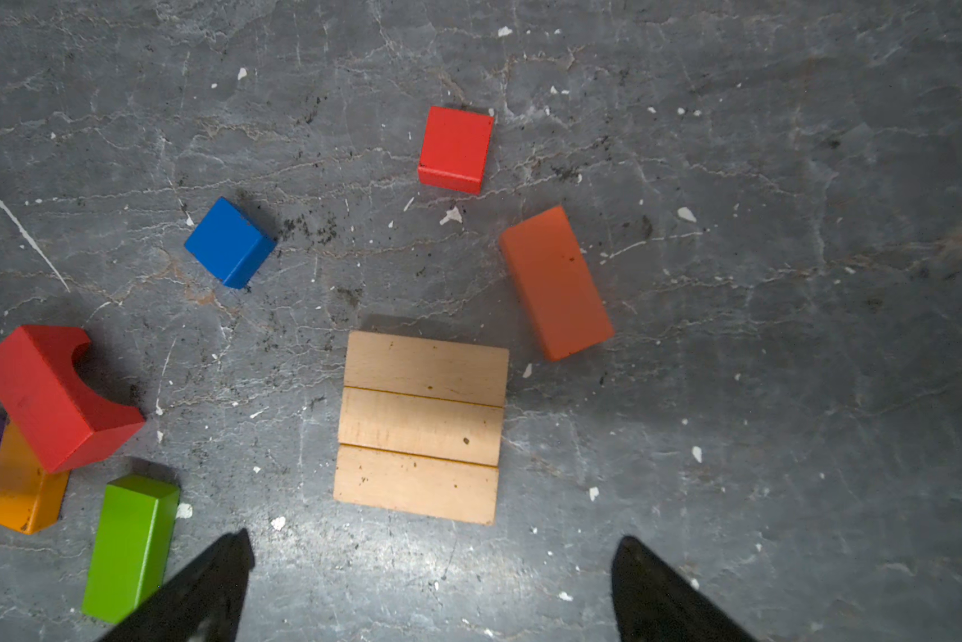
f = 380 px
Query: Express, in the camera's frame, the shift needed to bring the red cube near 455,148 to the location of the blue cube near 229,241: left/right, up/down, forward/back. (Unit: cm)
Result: left: 10.7 / down: 3.8 / forward: 0.8
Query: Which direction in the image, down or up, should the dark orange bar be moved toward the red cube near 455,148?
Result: up
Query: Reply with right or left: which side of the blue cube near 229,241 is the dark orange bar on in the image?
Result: right
